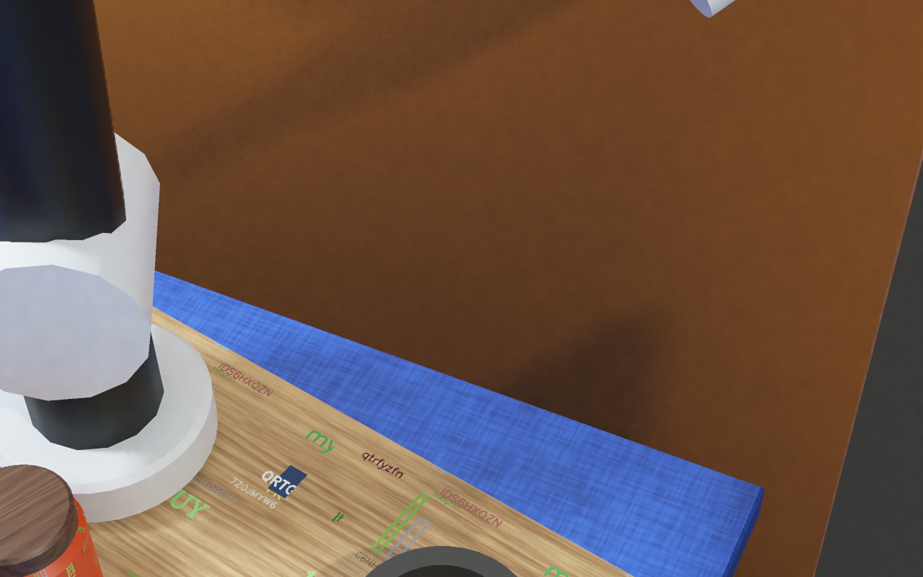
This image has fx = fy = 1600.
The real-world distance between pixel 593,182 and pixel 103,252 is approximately five hundred thirty-nine millimetres.
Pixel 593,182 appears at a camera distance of one thousand two hundred fifty-three millimetres.
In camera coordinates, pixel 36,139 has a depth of seven hundred forty-four millimetres.
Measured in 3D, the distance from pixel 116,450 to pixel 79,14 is two hundred eighty-four millimetres.
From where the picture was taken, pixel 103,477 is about eight hundred ninety-two millimetres away.
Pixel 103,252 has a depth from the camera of seven hundred ninety-nine millimetres.
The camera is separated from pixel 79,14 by seven hundred twenty-one millimetres.
